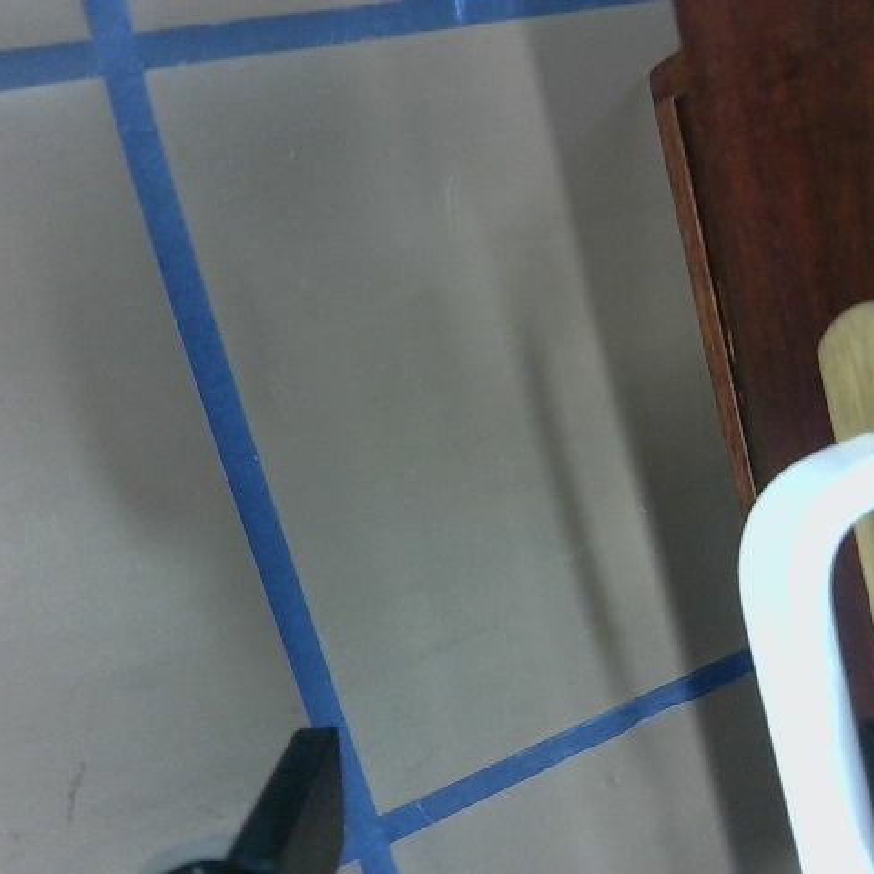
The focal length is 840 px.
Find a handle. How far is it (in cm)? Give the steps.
Location: (802, 518)
Edges: (793, 830), (851, 439)
Apparent size = sqrt((851 - 793)^2 + (830 - 439)^2) = 395 px
True size: about 6.7 cm
Distance from the camera = focal length * true size / apparent size = 840 * 6.7 / 395 = 14.2 cm
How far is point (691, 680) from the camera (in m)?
0.307
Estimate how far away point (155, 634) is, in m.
0.242
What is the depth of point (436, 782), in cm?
27.5
